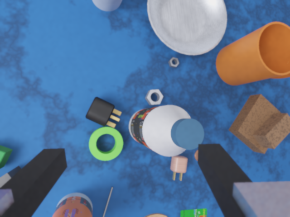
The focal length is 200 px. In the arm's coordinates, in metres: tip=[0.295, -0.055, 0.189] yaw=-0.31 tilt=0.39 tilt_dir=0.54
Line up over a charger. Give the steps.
Charger: pixel (102, 112)
Where the gripper would land: (108, 131)
Offset right in the picture ≈ -0.009 m
Offset up in the picture ≈ 0.030 m
Picture right, in the arm's axes = (cos(yaw), sin(yaw)) = (cos(-0.31), sin(-0.31)) = (0.952, -0.305)
Picture up, in the arm's axes = (-sin(yaw), cos(yaw)) = (0.305, 0.952)
Move = offset right × picture right + offset up × picture up = -0.009 × (0.952, -0.305) + 0.030 × (0.305, 0.952) = (0.001, 0.031) m
New position = tip + move = (0.295, -0.055) + (0.001, 0.031) = (0.296, -0.024) m
Length of the move = √(0.001² + 0.031²) = 0.031 m
Lined up already (within 0.02 m)? 0.031 ≥ 0.02, so no
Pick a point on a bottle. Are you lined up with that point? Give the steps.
Bottle: pixel (166, 129)
Where the gripper would land: (108, 131)
Offset right in the picture ≈ 0.052 m
Offset up in the picture ≈ 0.007 m
Picture right, in the arm's axes = (cos(yaw), sin(yaw)) = (cos(-0.31), sin(-0.31)) = (0.952, -0.305)
Picture up, in the arm's axes = (-sin(yaw), cos(yaw)) = (0.305, 0.952)
Move = offset right × picture right + offset up × picture up = 0.052 × (0.952, -0.305) + 0.007 × (0.305, 0.952) = (0.052, -0.009) m
New position = tip + move = (0.295, -0.055) + (0.052, -0.009) = (0.347, -0.064) m
Length of the move = √(0.052² + (-0.009)²) = 0.053 m
Lined up (within 0.02 m)? 0.053 ≥ 0.02, so no
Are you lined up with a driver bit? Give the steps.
Driver bit: pixel (107, 202)
Where the gripper would land: (108, 131)
Offset right in the picture ≈ -0.002 m
Offset up in the picture ≈ -0.117 m
Picture right, in the arm's axes = (cos(yaw), sin(yaw)) = (cos(-0.31), sin(-0.31)) = (0.952, -0.305)
Picture up, in the arm's axes = (-sin(yaw), cos(yaw)) = (0.305, 0.952)
Move = offset right × picture right + offset up × picture up = -0.002 × (0.952, -0.305) + (-0.117) × (0.305, 0.952) = (-0.038, -0.111) m
New position = tip + move = (0.295, -0.055) + (-0.038, -0.111) = (0.257, -0.166) m
Length of the move = √((-0.038)² + (-0.111)²) = 0.117 m
Lined up (within 0.02 m)? 0.117 ≥ 0.02, so no
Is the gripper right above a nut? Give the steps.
Nut: pixel (158, 95)
Where the gripper would land: (108, 131)
Offset right in the picture ≈ 0.090 m
Offset up in the picture ≈ 0.058 m
Picture right, in the arm's axes = (cos(yaw), sin(yaw)) = (cos(-0.31), sin(-0.31)) = (0.952, -0.305)
Picture up, in the arm's axes = (-sin(yaw), cos(yaw)) = (0.305, 0.952)
Move = offset right × picture right + offset up × picture up = 0.090 × (0.952, -0.305) + 0.058 × (0.305, 0.952) = (0.103, 0.028) m
New position = tip + move = (0.295, -0.055) + (0.103, 0.028) = (0.398, -0.027) m
Length of the move = √(0.103² + 0.028²) = 0.107 m
Lined up (within 0.02 m)? 0.107 ≥ 0.02, so no
